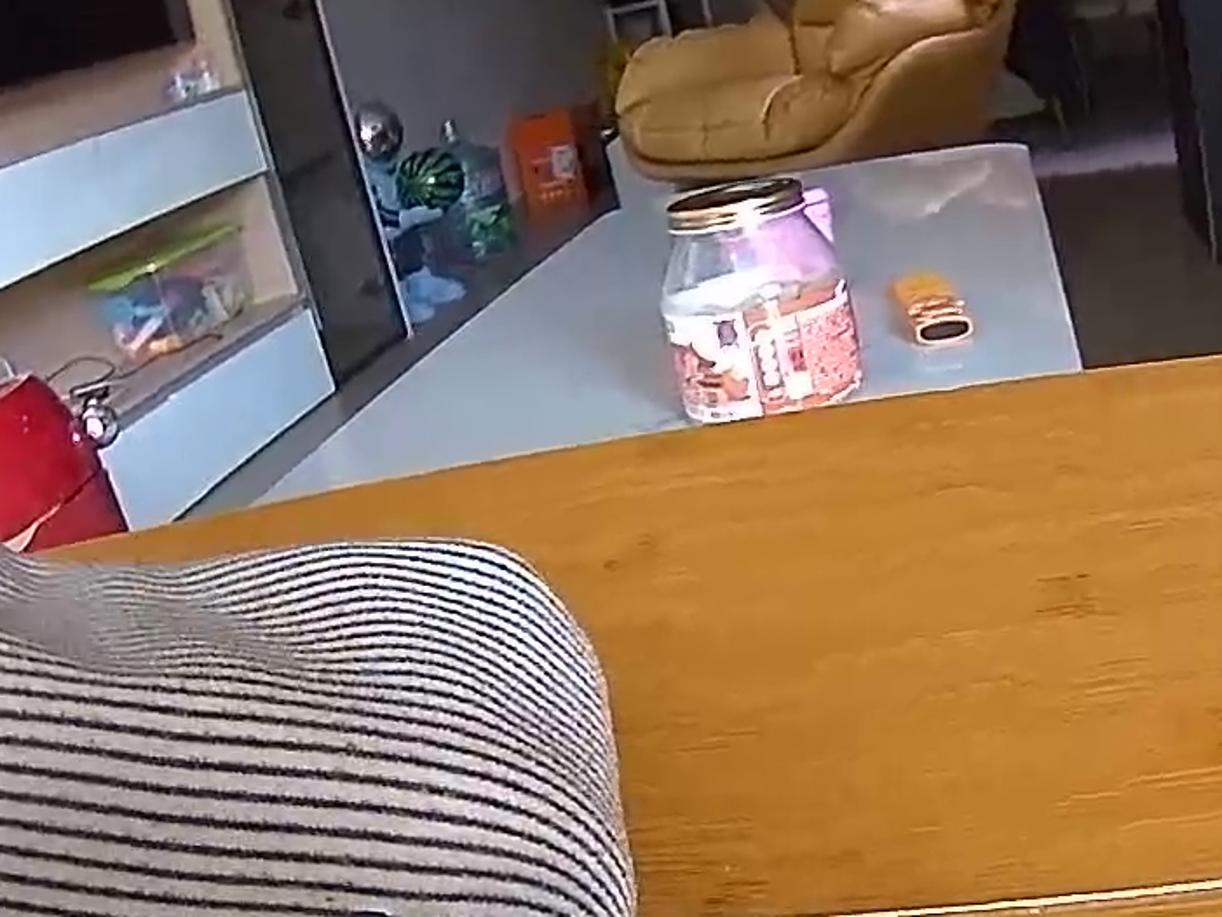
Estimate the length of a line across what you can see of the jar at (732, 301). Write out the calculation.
Real size ≈ 11.5 cm
Endpoints: (665, 315), (845, 280)
Size in pixels = √((845 - 665)² + (315 - 280)²) = 183 px
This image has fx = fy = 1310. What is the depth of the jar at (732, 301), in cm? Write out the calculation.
Distance from the camera = focal length × real size / size in pixels = 1310 × 11.5 / 183 = 82.3 cm
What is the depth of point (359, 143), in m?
3.075
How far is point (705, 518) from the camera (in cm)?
39.6
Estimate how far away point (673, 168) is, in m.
2.505
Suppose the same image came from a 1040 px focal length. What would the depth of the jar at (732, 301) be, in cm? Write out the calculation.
Distance from the camera = focal length × real size / size in pixels = 1040 × 11.5 / 183 = 65.4 cm
